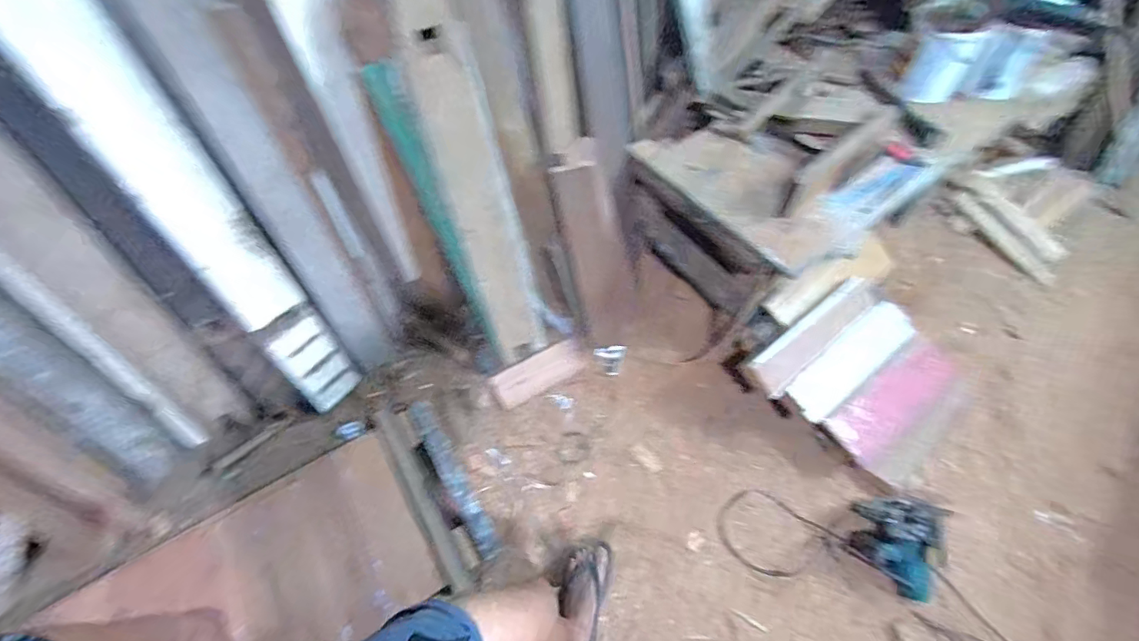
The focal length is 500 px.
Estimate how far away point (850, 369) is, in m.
1.286
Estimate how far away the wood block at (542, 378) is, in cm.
154.7
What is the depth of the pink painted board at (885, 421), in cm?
135.1
